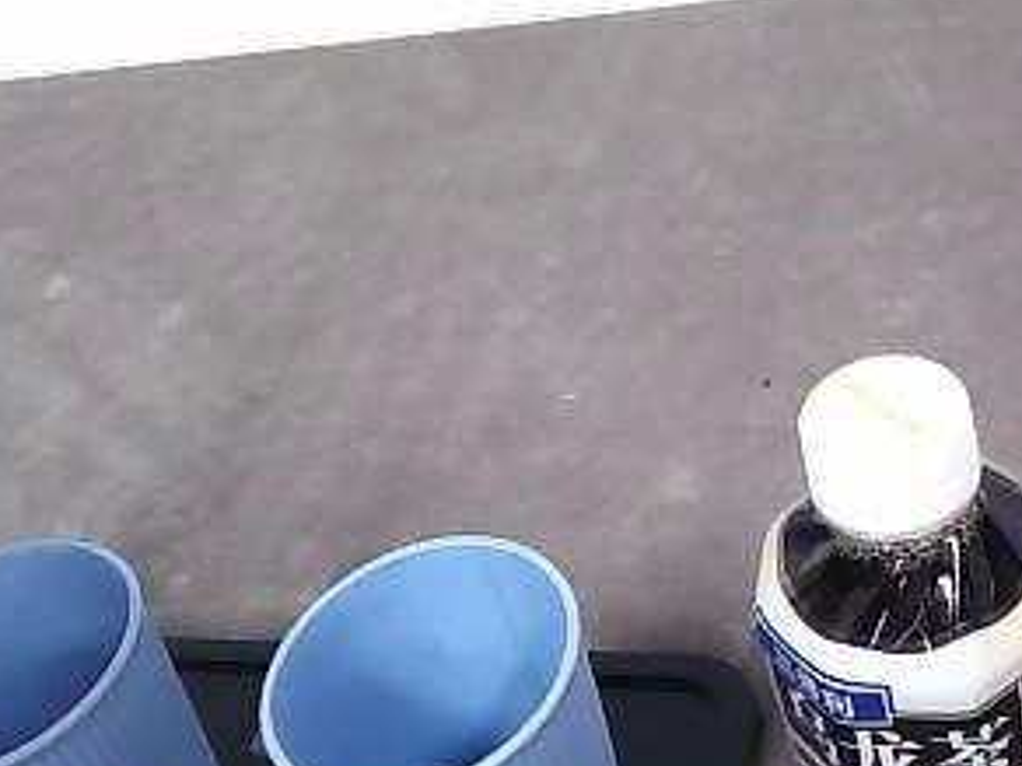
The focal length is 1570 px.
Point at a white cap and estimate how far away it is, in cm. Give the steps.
Position in the image: (890, 442)
Edges: (875, 357), (904, 532)
Apparent span = √((904 − 875)² + (532 − 357)²) = 177 px
Actual span ≈ 3.2 cm
Depth = focal length × actual span / apparent span = 1570 × 3.2 / 177 = 28.4 cm
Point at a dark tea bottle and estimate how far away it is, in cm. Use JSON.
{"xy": [915, 624], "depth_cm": 28.0}
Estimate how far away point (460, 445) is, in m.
0.608
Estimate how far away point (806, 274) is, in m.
0.633
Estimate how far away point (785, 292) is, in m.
0.627
